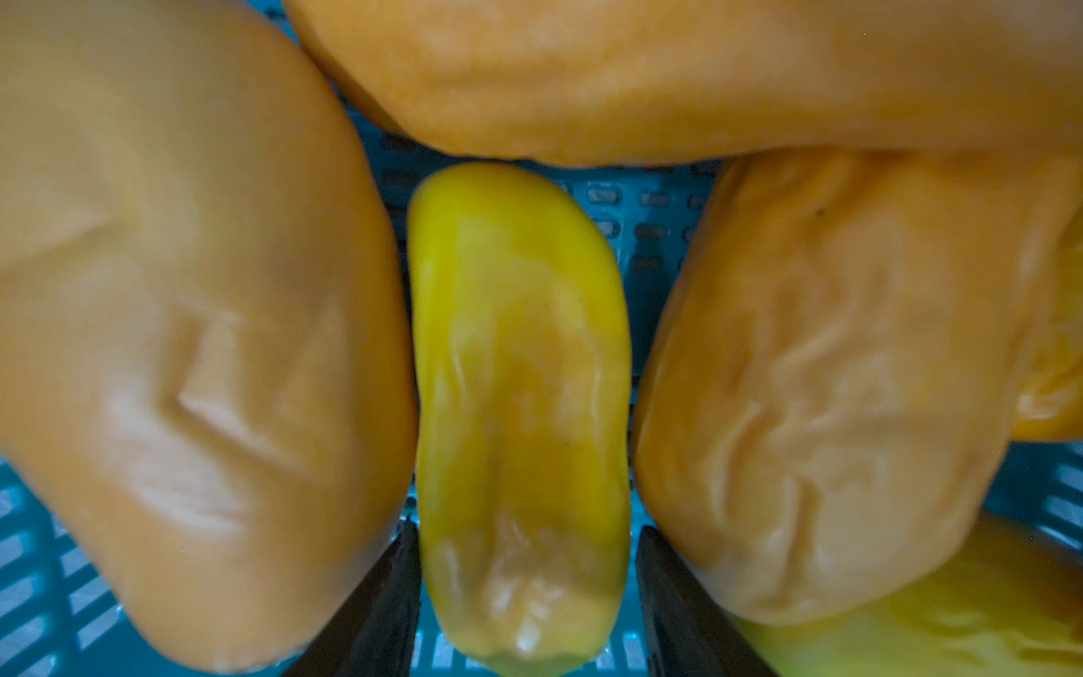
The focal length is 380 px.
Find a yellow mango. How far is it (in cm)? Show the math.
Position in the image: (520, 313)
Edges: (420, 423), (627, 415)
Span in pixels = √((627 − 420)² + (423 − 415)²) = 207 px
Actual span ≈ 4.2 cm
Distance from the camera = focal length × actual span / span in pixels = 380 × 4.2 / 207 = 7.7 cm
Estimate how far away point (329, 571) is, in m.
0.073
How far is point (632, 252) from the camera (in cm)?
11.3
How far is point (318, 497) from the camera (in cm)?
6.6
